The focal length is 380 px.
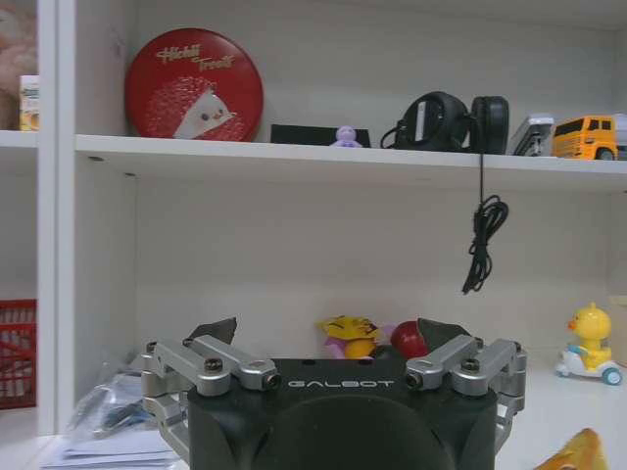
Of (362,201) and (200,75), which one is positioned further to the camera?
(362,201)

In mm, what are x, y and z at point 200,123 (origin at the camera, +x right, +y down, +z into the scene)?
(-174, -184, 614)

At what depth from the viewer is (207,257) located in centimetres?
69.9

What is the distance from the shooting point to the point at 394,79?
0.738m

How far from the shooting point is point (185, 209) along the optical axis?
2.269 ft

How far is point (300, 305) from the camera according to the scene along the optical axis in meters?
0.723

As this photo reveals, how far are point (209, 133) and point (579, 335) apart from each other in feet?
2.274

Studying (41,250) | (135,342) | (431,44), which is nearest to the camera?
(41,250)

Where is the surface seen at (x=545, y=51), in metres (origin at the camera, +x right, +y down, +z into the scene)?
(0.488, -0.386, 0.782)

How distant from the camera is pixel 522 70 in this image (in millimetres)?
776

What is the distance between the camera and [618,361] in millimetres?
693

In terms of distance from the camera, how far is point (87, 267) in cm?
48.0

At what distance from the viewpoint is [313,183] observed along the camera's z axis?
2.355ft

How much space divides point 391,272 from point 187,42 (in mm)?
540

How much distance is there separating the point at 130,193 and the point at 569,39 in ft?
3.017

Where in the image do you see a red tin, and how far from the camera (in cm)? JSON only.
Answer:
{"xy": [193, 85], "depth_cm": 61.3}

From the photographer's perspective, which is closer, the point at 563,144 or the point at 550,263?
the point at 563,144

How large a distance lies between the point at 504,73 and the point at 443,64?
0.435ft
